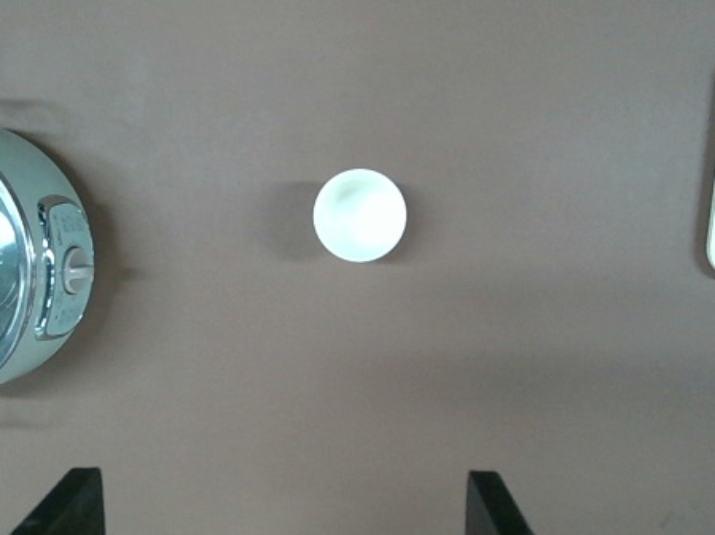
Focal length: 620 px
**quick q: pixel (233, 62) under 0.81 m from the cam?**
yep

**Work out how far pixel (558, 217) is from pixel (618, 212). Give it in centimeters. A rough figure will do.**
6 cm

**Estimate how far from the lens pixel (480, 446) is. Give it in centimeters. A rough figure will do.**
62 cm

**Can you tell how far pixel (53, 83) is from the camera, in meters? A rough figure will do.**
0.57 m

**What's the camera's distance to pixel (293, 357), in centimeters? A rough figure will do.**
61 cm

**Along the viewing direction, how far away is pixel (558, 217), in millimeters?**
606 mm

